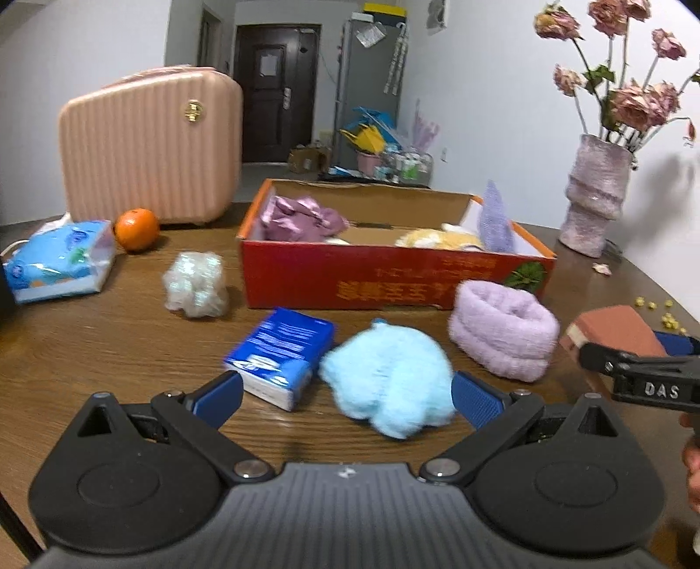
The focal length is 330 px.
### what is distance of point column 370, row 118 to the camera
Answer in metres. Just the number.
2.330

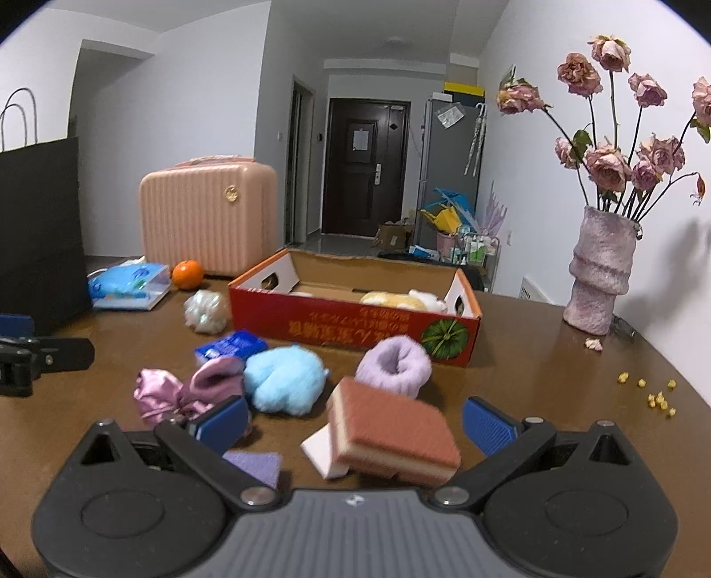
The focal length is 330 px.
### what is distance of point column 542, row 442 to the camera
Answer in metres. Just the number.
0.074

